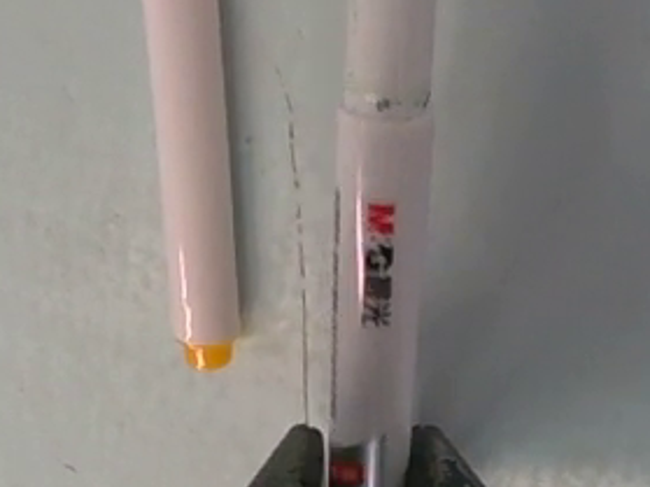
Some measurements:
Query: Estimate, in the real 3D scene, the distance from the spot at pixel (422, 203) to the spot at pixel (304, 154).
Options: 29 mm | 47 mm
Result: 29 mm
Query: Give the depth of the spot at pixel (210, 236) relative to the camera.
Options: 140 mm | 428 mm | 80 mm | 245 mm
Result: 140 mm
Query: From the camera, how far is the spot at pixel (17, 145)?
Options: 156 mm | 88 mm
Result: 156 mm
Query: What's the distance between the spot at pixel (64, 96) and the spot at pixel (210, 236)?
Options: 18 mm | 31 mm | 52 mm | 89 mm
Result: 31 mm
Query: is the spot at pixel (145, 464) closer than 100 mm to the camera
Options: Yes | No
Result: No
Query: distance from camera to the spot at pixel (304, 154)?
Options: 135 mm | 55 mm | 212 mm | 86 mm
Result: 135 mm
